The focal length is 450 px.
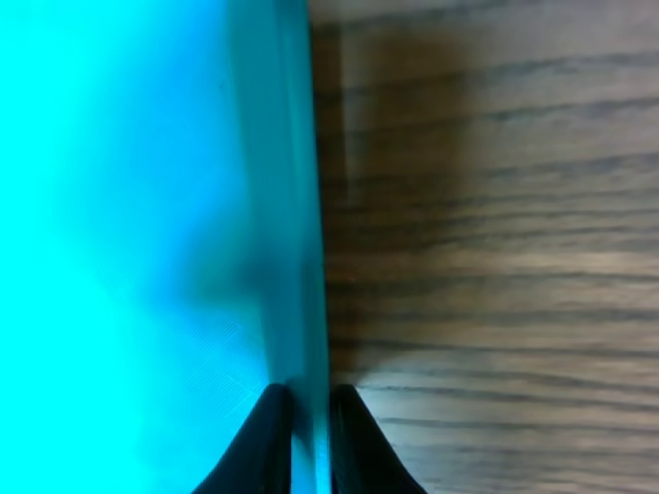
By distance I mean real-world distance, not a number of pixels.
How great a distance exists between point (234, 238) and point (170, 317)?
23 mm

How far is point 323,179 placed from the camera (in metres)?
0.085

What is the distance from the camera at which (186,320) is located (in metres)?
0.091

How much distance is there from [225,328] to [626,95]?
85mm

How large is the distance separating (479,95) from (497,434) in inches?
3.05

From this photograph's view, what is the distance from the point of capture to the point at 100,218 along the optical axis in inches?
3.27

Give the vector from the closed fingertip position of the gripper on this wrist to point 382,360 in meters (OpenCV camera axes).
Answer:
(0.016, -0.009, 0.005)

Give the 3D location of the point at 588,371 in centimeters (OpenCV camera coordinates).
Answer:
(5.6, 2.7, 9.9)

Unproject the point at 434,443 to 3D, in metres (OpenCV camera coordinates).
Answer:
(0.025, 0.048, 0.109)

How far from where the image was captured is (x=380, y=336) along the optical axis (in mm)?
98

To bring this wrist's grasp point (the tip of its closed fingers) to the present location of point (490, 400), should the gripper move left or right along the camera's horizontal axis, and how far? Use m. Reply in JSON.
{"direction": "right", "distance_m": 0.041}

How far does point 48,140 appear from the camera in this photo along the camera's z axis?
7.8 centimetres

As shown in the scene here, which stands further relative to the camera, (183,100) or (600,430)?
(600,430)

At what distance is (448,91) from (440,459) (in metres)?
0.086

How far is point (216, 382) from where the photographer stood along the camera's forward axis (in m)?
0.096

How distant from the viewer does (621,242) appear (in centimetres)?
8.7

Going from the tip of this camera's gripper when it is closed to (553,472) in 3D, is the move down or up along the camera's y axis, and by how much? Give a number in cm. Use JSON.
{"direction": "down", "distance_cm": 2.1}

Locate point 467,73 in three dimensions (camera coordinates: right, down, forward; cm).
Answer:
(2.3, -3.0, 7.7)

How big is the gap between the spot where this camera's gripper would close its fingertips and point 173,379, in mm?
30

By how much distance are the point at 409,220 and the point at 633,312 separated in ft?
0.165

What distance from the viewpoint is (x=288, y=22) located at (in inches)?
2.94

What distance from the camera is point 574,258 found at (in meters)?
0.089

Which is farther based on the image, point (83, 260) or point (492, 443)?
point (492, 443)

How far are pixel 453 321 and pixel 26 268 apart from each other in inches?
3.50
